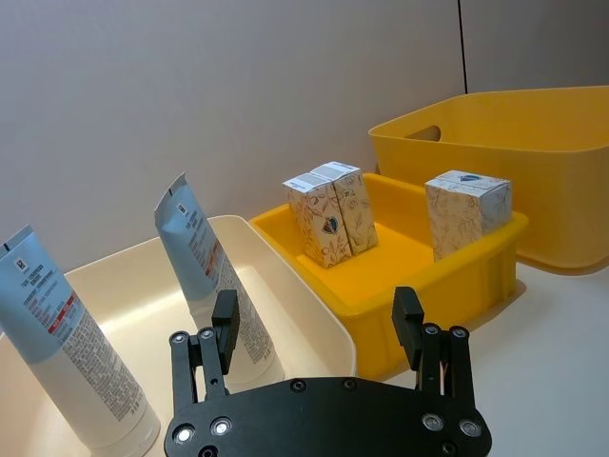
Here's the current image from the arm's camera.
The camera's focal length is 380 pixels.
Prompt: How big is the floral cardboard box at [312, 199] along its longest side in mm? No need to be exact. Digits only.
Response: 110

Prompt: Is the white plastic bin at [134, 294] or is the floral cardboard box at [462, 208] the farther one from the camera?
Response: white plastic bin

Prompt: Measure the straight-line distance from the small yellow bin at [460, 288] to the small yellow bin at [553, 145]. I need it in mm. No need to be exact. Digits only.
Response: 324

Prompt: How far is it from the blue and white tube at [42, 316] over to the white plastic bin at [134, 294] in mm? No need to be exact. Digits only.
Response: 241

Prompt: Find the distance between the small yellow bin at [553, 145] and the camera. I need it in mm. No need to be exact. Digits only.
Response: 481

